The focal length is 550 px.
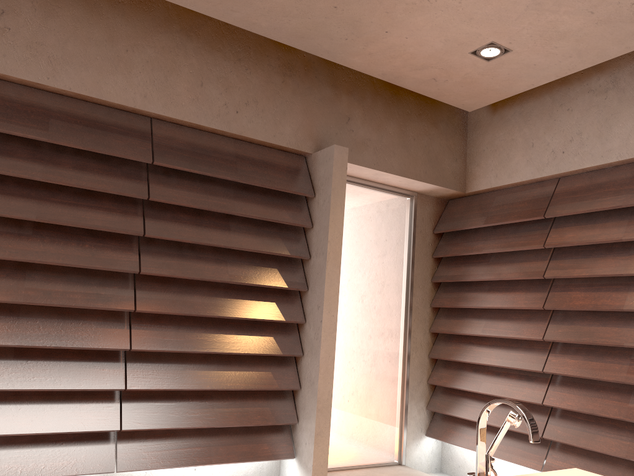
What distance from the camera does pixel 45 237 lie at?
2586 millimetres

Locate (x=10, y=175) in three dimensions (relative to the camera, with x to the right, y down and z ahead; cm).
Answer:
(-138, -28, 248)

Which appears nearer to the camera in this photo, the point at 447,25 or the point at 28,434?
the point at 28,434

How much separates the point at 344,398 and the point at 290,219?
4.42ft

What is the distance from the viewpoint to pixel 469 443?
12.1ft

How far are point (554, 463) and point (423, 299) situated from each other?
1.41 metres

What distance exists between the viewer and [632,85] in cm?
315

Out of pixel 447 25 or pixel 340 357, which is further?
pixel 340 357

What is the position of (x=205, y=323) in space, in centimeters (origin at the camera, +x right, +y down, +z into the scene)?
(-60, 46, 297)

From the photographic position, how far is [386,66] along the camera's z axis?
3290 mm

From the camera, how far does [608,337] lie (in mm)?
3003

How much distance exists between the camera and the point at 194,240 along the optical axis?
290 centimetres

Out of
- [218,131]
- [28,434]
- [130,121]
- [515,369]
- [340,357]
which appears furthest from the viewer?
[340,357]

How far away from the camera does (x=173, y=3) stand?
9.98 feet

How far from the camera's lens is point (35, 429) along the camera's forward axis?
244 centimetres

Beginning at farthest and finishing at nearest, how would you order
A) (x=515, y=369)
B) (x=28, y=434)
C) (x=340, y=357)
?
(x=340, y=357)
(x=515, y=369)
(x=28, y=434)

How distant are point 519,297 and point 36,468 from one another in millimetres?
2859

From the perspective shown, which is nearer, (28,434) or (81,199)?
(28,434)

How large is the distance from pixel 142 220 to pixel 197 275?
15.6 inches

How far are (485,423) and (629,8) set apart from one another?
2.03 metres

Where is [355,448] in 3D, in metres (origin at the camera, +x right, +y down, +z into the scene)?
(0.26, 1.43, 3.75)

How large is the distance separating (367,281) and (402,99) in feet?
4.32

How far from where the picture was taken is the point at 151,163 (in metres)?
2.94
